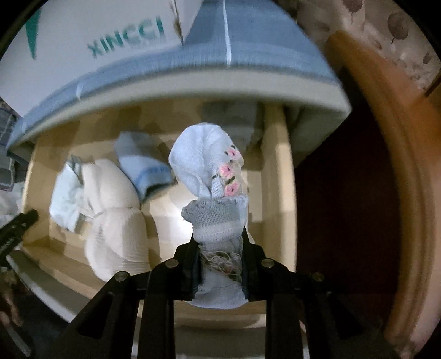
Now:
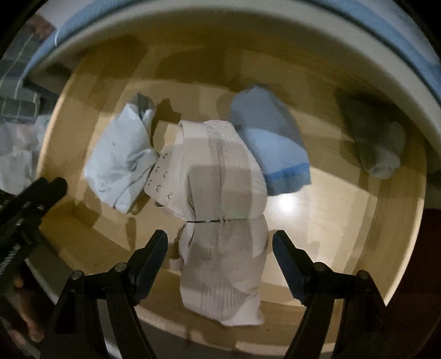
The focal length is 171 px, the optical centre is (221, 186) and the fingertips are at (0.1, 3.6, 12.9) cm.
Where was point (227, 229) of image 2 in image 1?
[106, 215]
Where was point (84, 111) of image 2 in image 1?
[46, 172]
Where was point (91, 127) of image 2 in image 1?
[52, 183]
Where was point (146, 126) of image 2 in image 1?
[76, 173]
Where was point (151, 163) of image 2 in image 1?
[83, 195]
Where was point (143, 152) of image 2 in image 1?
[76, 189]
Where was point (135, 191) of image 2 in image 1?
[76, 214]
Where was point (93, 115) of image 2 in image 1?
[52, 174]
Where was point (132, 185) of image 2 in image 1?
[74, 212]
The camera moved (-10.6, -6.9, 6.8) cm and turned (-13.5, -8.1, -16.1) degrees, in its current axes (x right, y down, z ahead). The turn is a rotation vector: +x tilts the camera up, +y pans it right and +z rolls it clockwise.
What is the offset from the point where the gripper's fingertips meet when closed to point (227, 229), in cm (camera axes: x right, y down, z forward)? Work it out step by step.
Match in image 1: (106, 215)
Lens distortion: too large to triangulate
Depth ≈ 10.4 cm
Right of the camera = (x − centre x) × depth / focal length = (227 − 221) × 10.4 / 171 = 0.4 cm
Down from the camera = (y − centre y) × depth / focal length = (229 − 186) × 10.4 / 171 = 2.6 cm
Offset = (right, down, depth) − fingertips = (0.4, 2.6, 10.4) − (0.1, 3.6, 12.9) = (0.3, -1.0, -2.5) cm
Between the fingers? maybe
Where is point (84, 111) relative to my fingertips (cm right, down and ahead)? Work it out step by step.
Match in image 1: (46, 172)
Lens distortion: too large to triangulate
Depth ≈ 16.0 cm
Right of the camera ≈ -18.8 cm
Down from the camera ≈ -10.3 cm
Offset = (right, down, depth) − fingertips = (-18.8, -10.3, 16.0) − (0.1, 3.6, 12.9) = (-18.9, -13.9, 3.1) cm
Between the fingers? no
